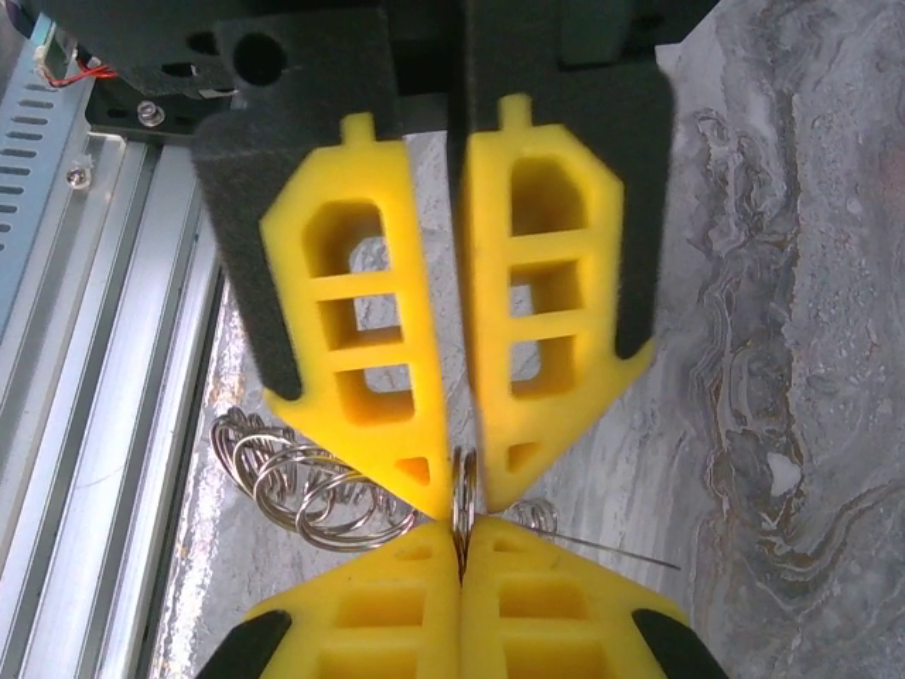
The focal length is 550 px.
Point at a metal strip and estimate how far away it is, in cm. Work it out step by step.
Location: (77, 597)
Opposite edges: (91, 409), (152, 425)
Size in the image = √((152 − 91)² + (425 − 409)²) = 63 px
Real size ≈ 2.9 cm
Depth = focal length × real size ÷ size in the image = 550 × 2.9 ÷ 63 = 25.3 cm
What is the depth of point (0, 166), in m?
0.289
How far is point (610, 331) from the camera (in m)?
0.081
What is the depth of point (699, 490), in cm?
27.3
